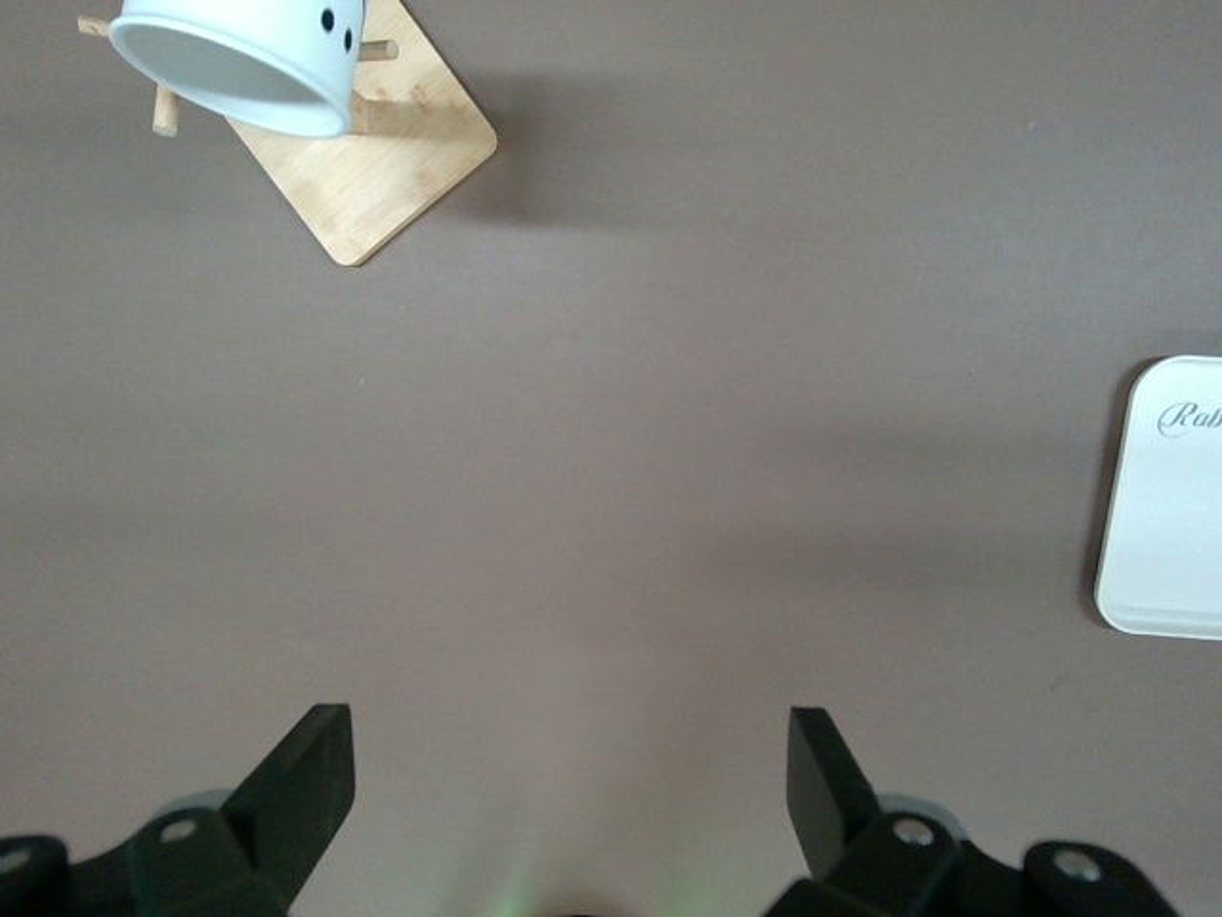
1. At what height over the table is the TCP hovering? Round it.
44 centimetres
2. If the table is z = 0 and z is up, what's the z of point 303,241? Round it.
0 centimetres
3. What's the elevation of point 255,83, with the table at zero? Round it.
23 centimetres
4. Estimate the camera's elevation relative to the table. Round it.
59 centimetres
